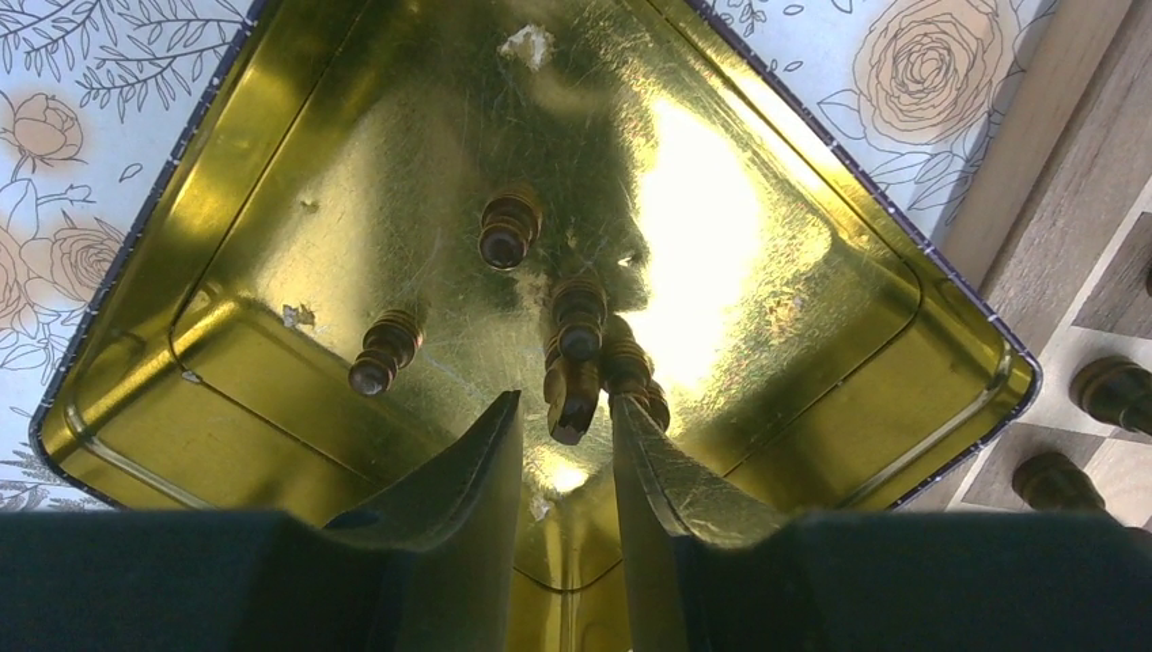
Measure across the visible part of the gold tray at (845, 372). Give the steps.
Physical size ≈ 17.6 cm
Edges: (174, 168), (959, 459)
Apparent size = √((959 − 174)² + (459 − 168)²) = 837 px
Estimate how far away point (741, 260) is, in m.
0.166
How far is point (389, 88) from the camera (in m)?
0.146
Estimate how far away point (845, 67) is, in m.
0.146
